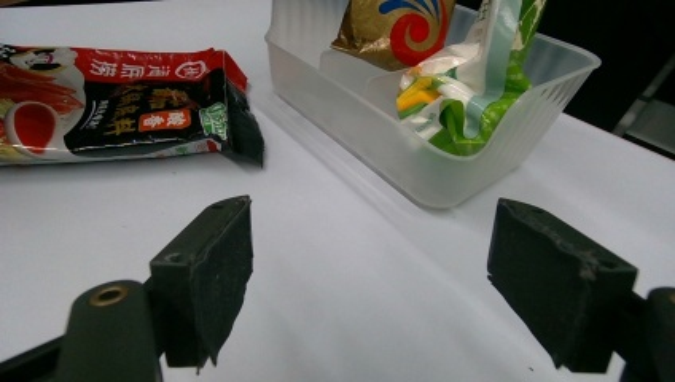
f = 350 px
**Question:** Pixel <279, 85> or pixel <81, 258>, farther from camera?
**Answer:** pixel <279, 85>

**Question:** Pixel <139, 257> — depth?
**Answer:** about 7.2 inches

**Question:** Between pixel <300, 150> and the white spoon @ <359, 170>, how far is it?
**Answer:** not in the image

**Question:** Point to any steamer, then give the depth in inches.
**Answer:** no steamer visible

